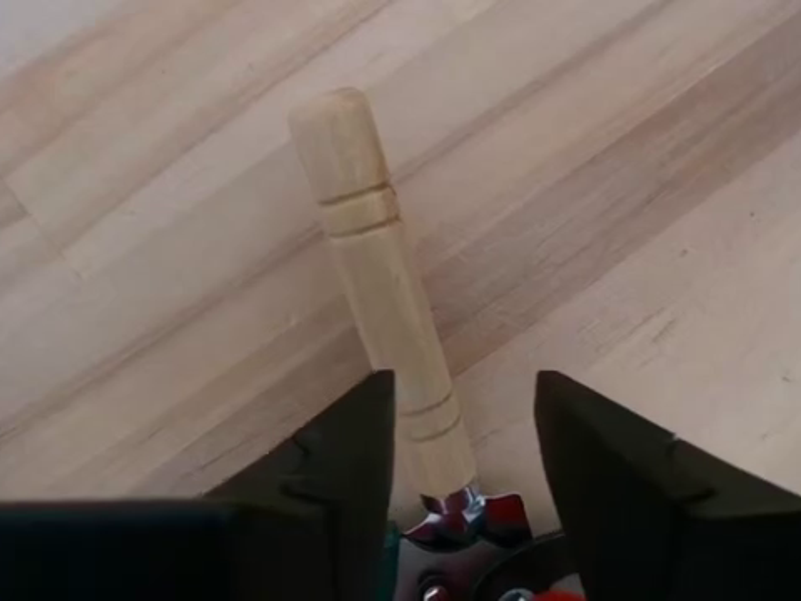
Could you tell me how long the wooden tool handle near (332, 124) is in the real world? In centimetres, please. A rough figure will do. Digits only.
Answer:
9
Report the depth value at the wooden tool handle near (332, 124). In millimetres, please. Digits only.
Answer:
105
